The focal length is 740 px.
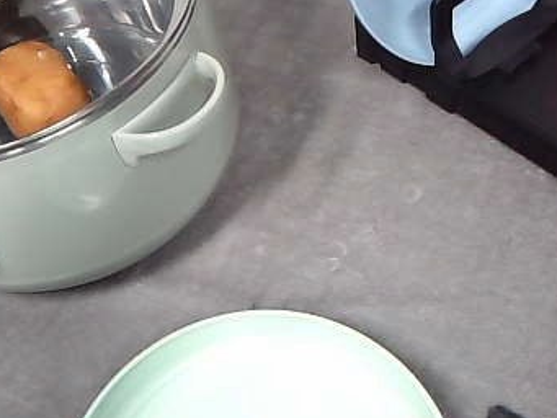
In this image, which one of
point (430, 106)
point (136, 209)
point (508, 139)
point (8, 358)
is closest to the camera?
point (136, 209)

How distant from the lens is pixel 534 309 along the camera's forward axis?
16.51 inches

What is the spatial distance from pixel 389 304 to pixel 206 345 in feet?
0.359

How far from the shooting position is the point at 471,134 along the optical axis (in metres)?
0.508

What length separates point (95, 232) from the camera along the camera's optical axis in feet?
1.356

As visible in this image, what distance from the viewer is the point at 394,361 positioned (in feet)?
1.250

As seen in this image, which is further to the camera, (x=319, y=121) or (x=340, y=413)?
(x=319, y=121)

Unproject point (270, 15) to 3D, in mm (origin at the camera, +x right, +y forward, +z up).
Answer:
(-7, 619, 158)

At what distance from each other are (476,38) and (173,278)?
268 millimetres

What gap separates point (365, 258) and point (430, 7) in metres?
0.168

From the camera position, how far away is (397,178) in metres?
0.493

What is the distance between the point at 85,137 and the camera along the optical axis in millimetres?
375

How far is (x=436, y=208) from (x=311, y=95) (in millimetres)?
139

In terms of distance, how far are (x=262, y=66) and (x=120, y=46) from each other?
0.113 metres

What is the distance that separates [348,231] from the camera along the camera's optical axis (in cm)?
47.1

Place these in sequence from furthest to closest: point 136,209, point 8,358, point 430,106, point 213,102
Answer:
point 430,106
point 8,358
point 136,209
point 213,102

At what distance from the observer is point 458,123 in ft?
1.693

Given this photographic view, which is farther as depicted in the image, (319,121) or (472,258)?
(319,121)

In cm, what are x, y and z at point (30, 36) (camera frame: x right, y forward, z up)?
(-17.5, 52.0, 12.1)

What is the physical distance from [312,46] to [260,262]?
0.671 feet

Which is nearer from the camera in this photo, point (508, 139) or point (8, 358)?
point (8, 358)

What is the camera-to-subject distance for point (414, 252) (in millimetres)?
454

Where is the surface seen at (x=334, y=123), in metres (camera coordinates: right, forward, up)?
(0.039, 0.533, 0.061)
